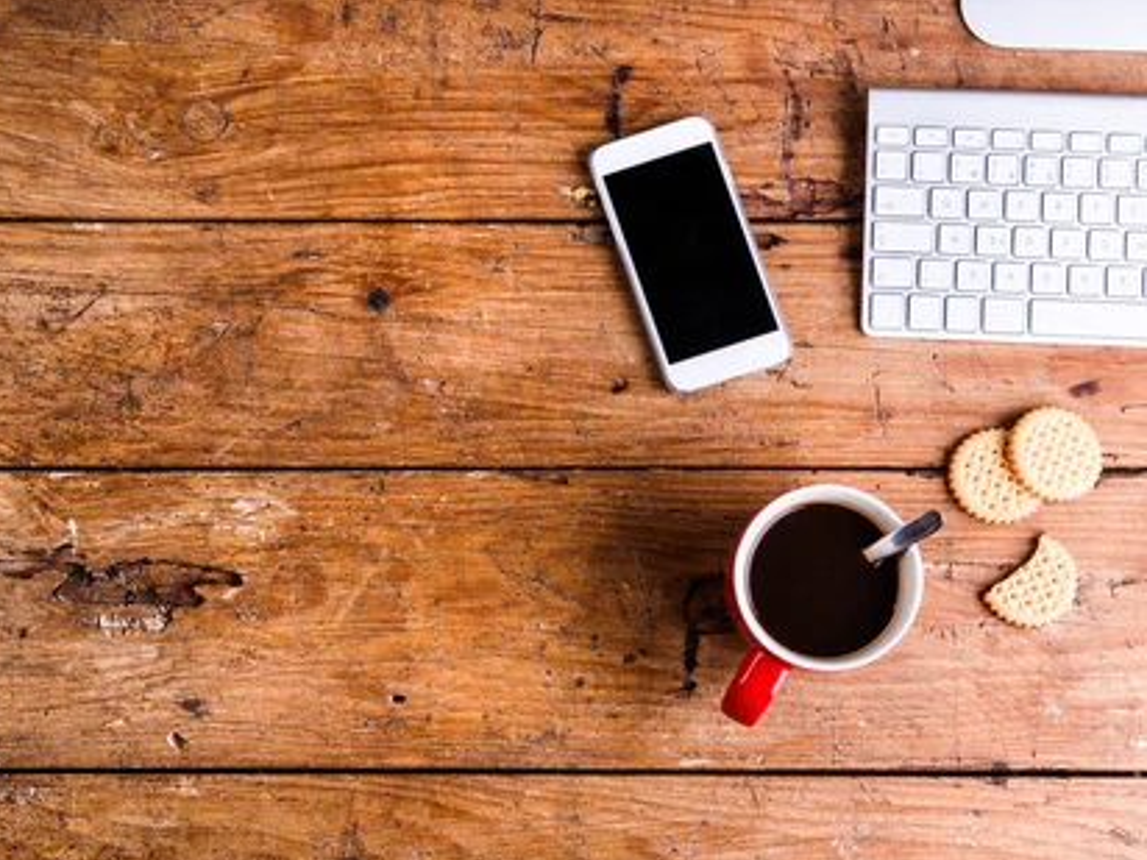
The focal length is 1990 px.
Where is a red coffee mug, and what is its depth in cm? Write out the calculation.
Pixel: (778, 655)
Opposite edges: (725, 713), (881, 502)
Span in pixels = √((881 - 725)² + (713 - 502)²) = 262 px
Physical span ≈ 12.6 cm
Distance = focal length · physical span / span in pixels = 1990 · 12.6 / 262 = 95.7 cm
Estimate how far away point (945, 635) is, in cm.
101.7
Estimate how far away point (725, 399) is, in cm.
102.7
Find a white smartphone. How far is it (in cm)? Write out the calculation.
Pixel: (689, 254)
Opposite edges: (644, 132), (733, 377)
Span in pixels = √((733 - 644)² + (377 - 132)²) = 261 px
Physical span ≈ 13.3 cm
Distance = focal length · physical span / span in pixels = 1990 · 13.3 / 261 = 101.4 cm
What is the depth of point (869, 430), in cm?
102.6
